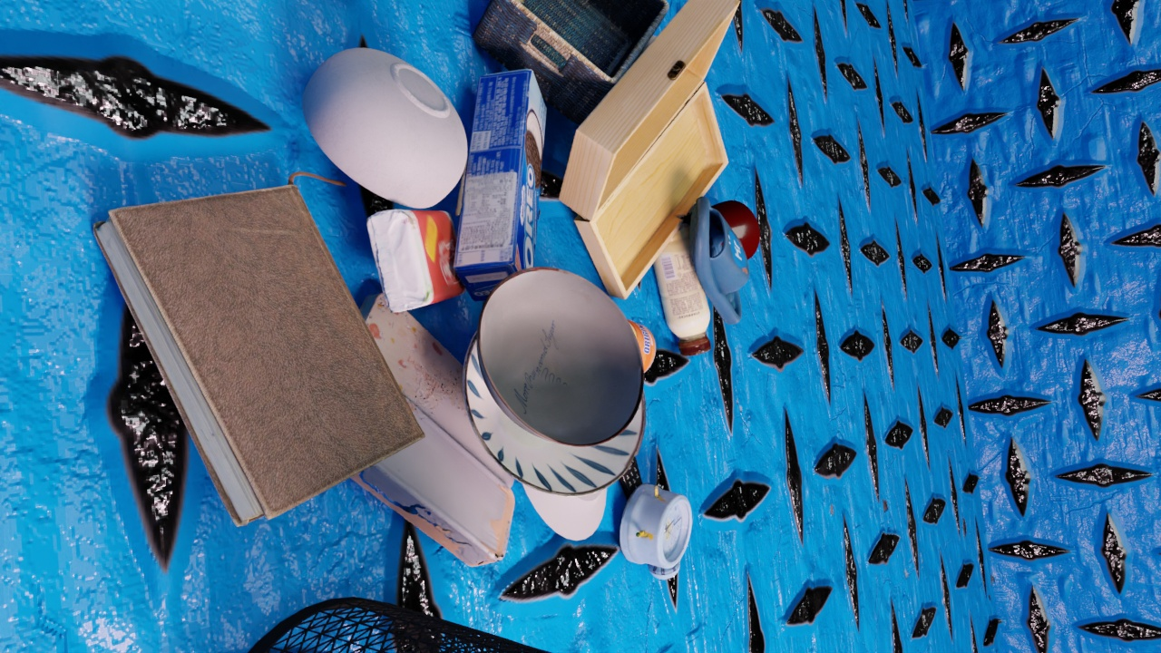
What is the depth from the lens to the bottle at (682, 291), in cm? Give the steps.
Edge pixels: (669, 238), (707, 351)
Actual size parallel to the image plane ~ 14.9 cm
Size in pixels = sqrt((707 - 669)**2 + (351 - 238)**2) = 119 px
Focal length ~ 830 px
Depth = focal length * actual size / size in pixels = 830 * 14.9 / 119 = 103.9 cm
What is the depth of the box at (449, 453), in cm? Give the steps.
Edge pixels: (369, 298), (484, 565)
Actual size parallel to the image plane ~ 24.2 cm
Size in pixels = sqrt((484 - 369)**2 + (565 - 298)**2) = 291 px
Depth = focal length * actual size / size in pixels = 830 * 24.2 / 291 = 69.0 cm
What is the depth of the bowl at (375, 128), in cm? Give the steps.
Edge pixels: (314, 72), (459, 180)
Actual size parallel to the image plane ~ 14.1 cm
Size in pixels = sqrt((459 - 314)**2 + (180 - 72)**2) = 181 px
Depth = focal length * actual size / size in pixels = 830 * 14.1 / 181 = 64.7 cm
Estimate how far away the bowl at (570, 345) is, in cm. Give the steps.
Edge pixels: (561, 269), (561, 443)
Actual size parallel to the image plane ~ 14.1 cm
Size in pixels = 443 - 269 = 174 px
Depth = focal length * actual size / size in pixels = 830 * 14.1 / 174 = 67.3 cm
